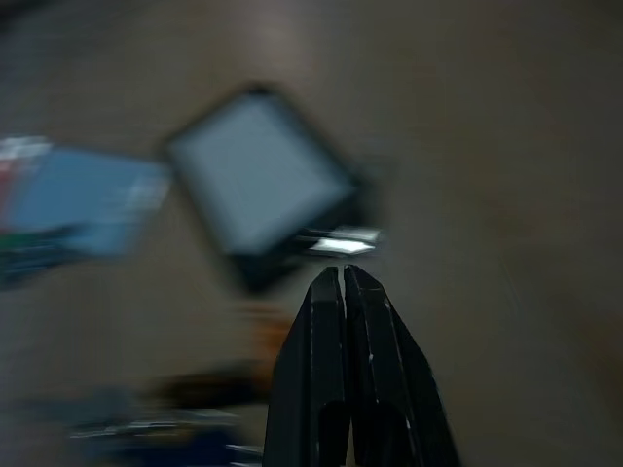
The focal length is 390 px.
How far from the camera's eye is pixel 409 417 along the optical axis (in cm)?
6.4

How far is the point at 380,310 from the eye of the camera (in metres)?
0.077

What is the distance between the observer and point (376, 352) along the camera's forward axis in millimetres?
73

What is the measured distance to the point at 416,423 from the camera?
2.48 inches

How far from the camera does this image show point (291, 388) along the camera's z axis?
0.225ft

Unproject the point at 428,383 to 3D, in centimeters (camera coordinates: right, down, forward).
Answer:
(2.1, 2.7, 7.0)

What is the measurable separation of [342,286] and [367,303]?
2.47 inches

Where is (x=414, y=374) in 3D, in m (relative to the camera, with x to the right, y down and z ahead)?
(0.019, 0.025, 0.071)

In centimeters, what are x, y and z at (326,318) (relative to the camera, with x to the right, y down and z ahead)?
(0.3, 1.6, 7.7)

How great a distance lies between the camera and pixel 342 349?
0.236 feet

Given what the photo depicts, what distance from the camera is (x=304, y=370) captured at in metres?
0.070

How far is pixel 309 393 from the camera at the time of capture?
0.066m

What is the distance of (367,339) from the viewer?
7.4cm
